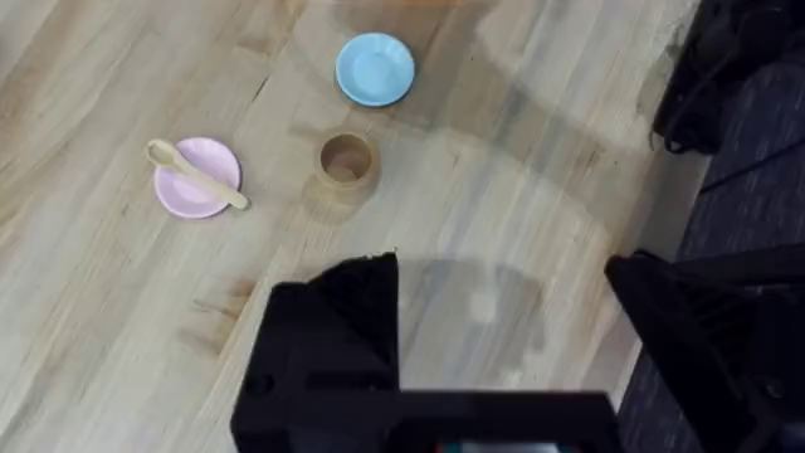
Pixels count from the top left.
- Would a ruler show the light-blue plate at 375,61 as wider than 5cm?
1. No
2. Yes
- 2. Yes
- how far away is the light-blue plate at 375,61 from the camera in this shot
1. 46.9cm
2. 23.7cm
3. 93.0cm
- 1. 46.9cm
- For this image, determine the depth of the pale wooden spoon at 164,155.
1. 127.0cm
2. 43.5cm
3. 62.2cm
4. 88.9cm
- 2. 43.5cm
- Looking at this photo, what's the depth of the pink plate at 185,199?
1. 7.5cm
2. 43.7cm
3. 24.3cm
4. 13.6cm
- 2. 43.7cm
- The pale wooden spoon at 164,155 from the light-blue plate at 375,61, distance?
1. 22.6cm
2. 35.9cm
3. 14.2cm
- 1. 22.6cm
